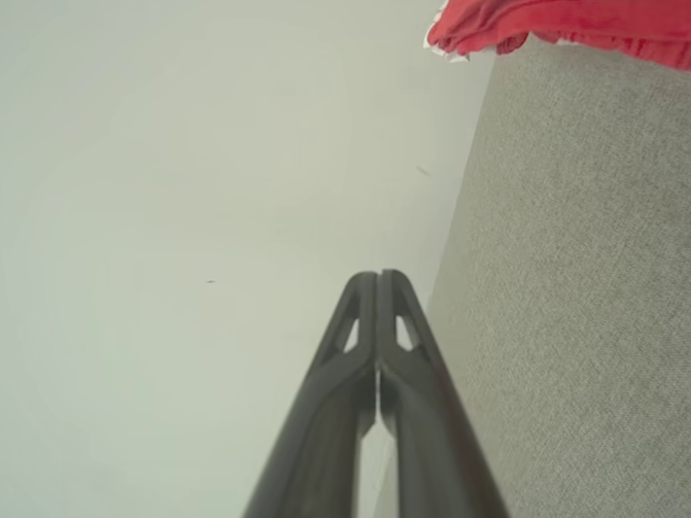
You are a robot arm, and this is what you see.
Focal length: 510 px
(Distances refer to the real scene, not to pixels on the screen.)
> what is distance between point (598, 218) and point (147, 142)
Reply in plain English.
Taking depth into account, point (598, 218) and point (147, 142) are 50.0 cm apart.
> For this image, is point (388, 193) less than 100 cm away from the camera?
yes
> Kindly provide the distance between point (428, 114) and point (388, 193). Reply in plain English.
The segment joining point (428, 114) and point (388, 193) has a length of 10.1 cm.
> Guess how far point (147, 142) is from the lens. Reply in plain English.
The scene depth at point (147, 142) is 58.2 cm.
